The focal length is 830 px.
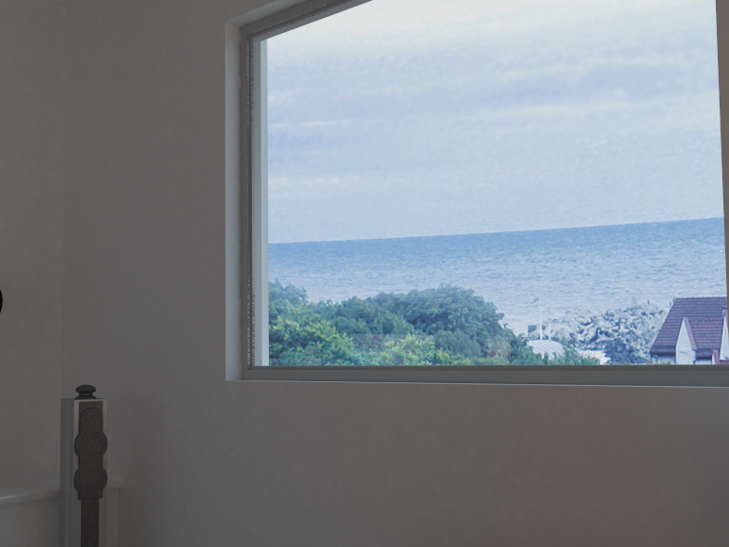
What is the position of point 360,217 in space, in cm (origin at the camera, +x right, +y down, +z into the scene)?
(-2, -25, 375)

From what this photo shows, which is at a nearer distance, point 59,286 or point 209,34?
point 209,34

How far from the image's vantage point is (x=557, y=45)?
319 centimetres

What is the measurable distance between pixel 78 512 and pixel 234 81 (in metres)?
2.28

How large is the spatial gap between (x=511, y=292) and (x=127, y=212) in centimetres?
242

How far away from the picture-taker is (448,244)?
344 cm

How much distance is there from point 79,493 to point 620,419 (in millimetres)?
2636

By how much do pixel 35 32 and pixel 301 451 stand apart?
10.3 feet

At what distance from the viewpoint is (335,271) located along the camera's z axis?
12.5 feet

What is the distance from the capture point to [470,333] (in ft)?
10.9

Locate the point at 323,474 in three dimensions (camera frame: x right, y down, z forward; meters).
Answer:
(-0.18, 0.88, 3.61)

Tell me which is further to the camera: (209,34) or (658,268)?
(209,34)

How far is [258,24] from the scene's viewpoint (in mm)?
4229

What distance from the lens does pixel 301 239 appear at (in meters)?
3.97

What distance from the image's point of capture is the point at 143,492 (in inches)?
174

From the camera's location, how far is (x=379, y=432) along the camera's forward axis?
3431 mm

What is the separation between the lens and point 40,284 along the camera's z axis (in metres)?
4.95

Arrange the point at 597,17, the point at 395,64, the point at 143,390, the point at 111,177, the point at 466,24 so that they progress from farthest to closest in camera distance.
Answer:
1. the point at 111,177
2. the point at 143,390
3. the point at 395,64
4. the point at 466,24
5. the point at 597,17

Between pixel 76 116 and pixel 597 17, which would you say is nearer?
pixel 597 17

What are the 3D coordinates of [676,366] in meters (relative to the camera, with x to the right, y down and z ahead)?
(1.04, 0.31, 2.80)

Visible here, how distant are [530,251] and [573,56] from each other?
735mm

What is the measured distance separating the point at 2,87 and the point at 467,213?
3.05 m

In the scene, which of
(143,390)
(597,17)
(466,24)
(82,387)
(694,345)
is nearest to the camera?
(694,345)
